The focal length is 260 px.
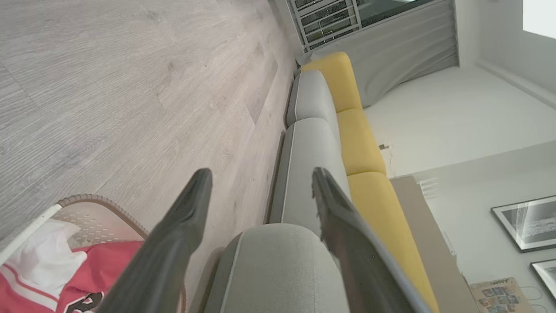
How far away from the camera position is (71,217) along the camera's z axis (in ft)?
1.19

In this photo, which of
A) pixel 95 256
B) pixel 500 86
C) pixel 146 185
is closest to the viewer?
pixel 95 256

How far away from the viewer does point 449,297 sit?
1.43m

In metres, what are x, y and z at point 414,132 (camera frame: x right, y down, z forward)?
(1.479, -0.263, 2.802)

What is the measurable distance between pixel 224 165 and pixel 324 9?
3381 mm

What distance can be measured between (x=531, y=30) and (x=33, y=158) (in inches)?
154.79

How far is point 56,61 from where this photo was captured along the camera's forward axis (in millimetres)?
484

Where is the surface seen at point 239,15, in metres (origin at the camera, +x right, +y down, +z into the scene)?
(-0.265, -0.975, 1.697)

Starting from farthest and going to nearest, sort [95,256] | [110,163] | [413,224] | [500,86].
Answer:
[500,86], [413,224], [110,163], [95,256]

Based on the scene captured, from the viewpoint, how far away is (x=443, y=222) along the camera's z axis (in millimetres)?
2183

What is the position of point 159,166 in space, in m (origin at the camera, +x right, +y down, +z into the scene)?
(-0.328, 0.026, 0.692)

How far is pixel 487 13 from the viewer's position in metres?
3.12

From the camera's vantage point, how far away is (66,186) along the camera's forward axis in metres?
0.46

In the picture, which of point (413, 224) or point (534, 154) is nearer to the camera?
point (413, 224)

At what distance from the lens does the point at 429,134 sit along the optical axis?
105.80 inches

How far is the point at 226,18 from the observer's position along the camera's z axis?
145.0cm

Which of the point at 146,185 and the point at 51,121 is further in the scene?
the point at 146,185

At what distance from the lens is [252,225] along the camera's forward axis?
1.11m

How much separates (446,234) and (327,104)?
1.43 metres

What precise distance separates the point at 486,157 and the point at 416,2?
2.47 m

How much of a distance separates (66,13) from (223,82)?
70.6 centimetres

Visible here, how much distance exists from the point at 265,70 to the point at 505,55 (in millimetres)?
3113

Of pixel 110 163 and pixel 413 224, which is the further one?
pixel 413 224
